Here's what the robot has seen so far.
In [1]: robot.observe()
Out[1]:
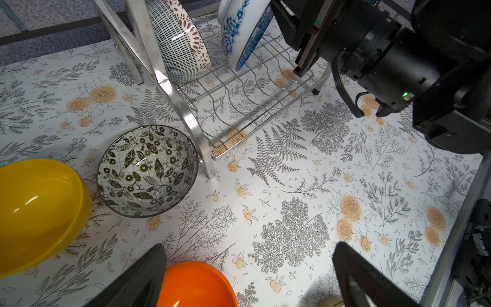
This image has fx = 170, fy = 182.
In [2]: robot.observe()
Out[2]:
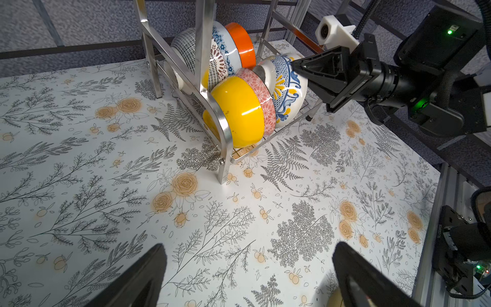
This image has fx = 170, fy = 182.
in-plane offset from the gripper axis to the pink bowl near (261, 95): 21 mm to the right, 43 mm up
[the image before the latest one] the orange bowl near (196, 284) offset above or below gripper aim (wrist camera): 144 mm down
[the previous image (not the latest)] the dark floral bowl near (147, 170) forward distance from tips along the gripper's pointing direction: 163 mm
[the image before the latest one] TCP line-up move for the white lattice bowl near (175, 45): 98 mm to the left, 104 mm up
